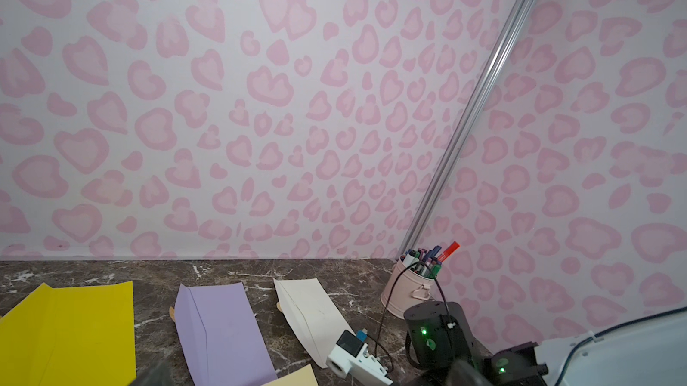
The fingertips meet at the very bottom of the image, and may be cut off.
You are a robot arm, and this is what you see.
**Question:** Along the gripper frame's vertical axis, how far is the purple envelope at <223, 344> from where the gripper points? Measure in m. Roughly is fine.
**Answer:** Down 0.30 metres

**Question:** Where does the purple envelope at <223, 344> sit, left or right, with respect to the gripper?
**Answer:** Left

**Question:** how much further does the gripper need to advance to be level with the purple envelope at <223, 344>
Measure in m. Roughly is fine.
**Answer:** 0.26 metres

